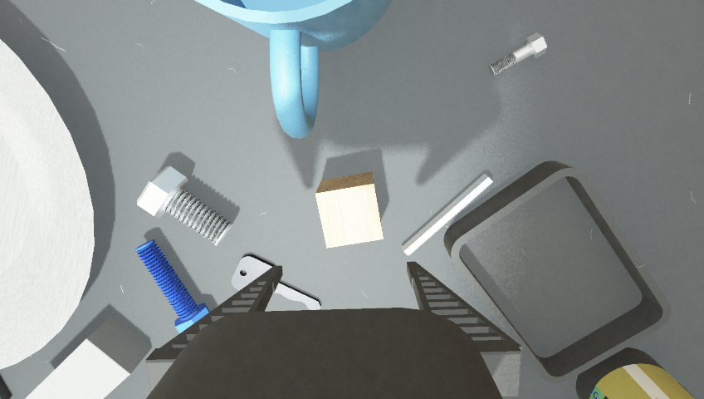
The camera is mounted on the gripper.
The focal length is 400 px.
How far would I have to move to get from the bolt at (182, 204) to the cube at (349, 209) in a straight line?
approx 3.5 in

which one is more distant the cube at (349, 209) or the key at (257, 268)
The more distant is the key.

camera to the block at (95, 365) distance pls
Approximately 8.9 in.

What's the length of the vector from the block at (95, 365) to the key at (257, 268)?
They're about 4.2 in apart.

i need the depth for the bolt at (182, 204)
That's 8.1 in.

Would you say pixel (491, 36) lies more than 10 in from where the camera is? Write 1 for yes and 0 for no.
0

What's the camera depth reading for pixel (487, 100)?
Approximately 8.0 in.

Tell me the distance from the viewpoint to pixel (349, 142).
The depth is 8.3 in.

